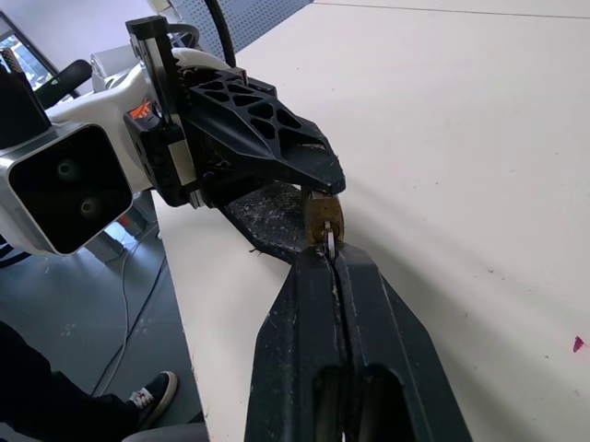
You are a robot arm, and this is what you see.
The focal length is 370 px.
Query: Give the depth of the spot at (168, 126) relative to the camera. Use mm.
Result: About 135 mm from the camera.
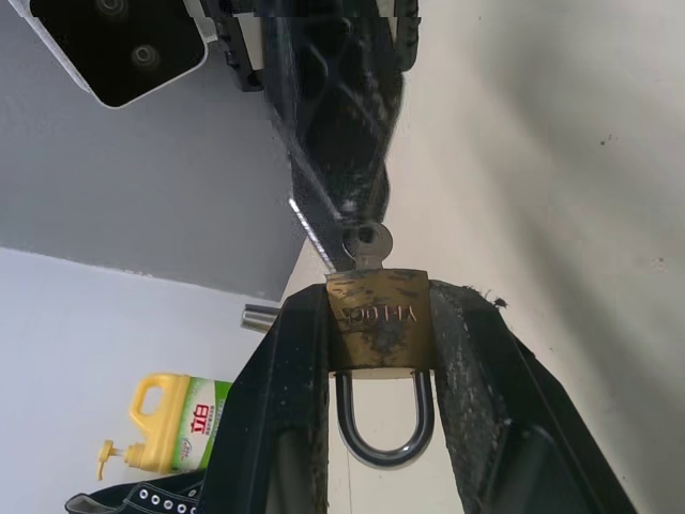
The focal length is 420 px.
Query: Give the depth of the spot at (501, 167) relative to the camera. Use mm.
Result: About 227 mm from the camera.
